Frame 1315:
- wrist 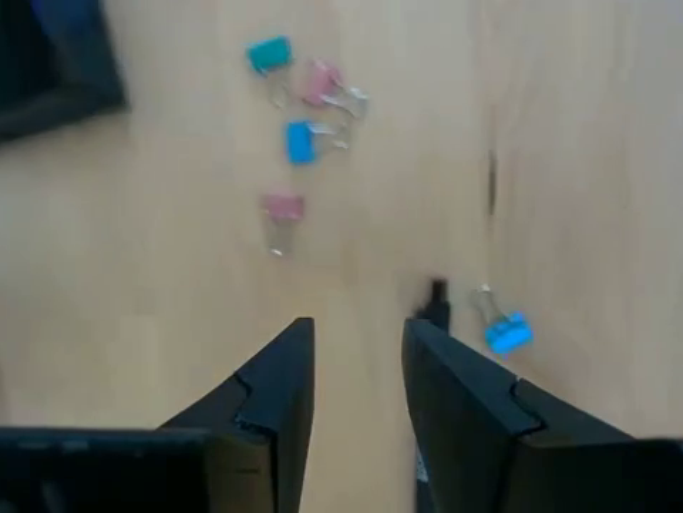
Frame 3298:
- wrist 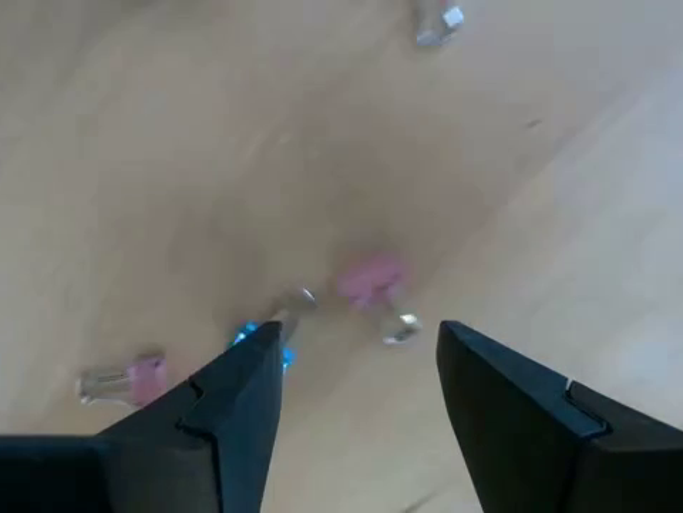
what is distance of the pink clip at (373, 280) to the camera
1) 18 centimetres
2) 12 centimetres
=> 2)
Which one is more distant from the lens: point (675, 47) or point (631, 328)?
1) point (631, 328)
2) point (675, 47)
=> 1)
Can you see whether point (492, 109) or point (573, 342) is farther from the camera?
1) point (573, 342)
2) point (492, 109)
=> 1)
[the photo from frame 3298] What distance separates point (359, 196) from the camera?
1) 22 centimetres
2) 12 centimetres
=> 2)
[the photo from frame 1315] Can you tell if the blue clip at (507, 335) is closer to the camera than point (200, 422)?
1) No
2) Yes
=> 1)
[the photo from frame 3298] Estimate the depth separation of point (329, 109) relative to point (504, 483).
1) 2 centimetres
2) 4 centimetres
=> 2)
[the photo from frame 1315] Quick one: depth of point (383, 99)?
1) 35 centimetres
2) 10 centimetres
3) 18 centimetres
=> 3)
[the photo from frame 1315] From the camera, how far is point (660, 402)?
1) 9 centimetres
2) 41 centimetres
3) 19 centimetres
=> 3)
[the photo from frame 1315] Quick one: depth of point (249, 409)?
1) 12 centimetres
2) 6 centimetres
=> 2)
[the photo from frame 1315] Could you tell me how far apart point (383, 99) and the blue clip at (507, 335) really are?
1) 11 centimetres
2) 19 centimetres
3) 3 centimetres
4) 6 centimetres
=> 1)
